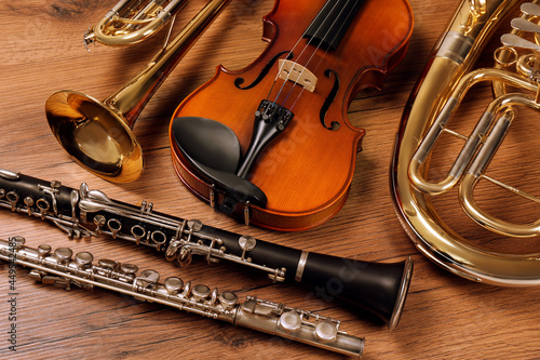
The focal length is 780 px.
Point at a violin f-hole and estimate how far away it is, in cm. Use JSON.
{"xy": [329, 101], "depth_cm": 82.8}
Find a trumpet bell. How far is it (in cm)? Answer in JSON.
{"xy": [95, 136], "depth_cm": 82.5}
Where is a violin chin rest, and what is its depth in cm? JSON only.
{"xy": [216, 158], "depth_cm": 76.6}
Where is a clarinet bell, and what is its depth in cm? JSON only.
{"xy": [362, 283], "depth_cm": 74.6}
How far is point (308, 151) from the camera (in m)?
0.792
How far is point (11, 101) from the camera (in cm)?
89.0
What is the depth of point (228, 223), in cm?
81.4
